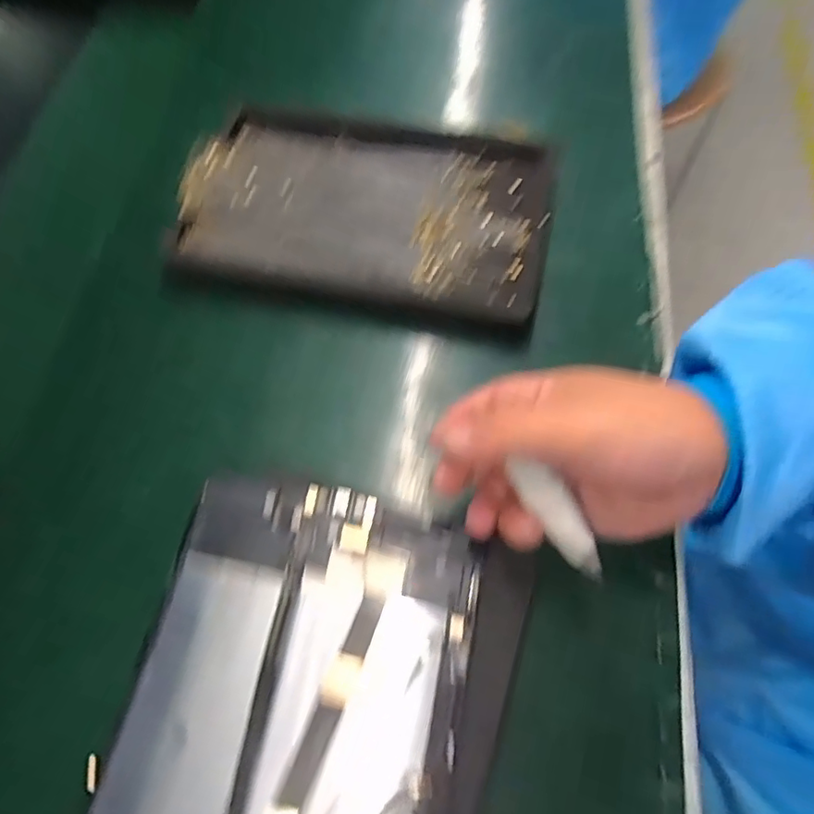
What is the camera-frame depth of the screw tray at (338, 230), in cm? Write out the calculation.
Edge pixels: (181, 177), (547, 240)
Actual size across the view ~ 26.0 cm
Apparent size = sqrt((547 - 181)**2 + (240 - 177)**2) = 371 px
Focal length ~ 560 px
Distance = focal length * actual size / apparent size = 560 * 26.0 / 371 = 39.2 cm
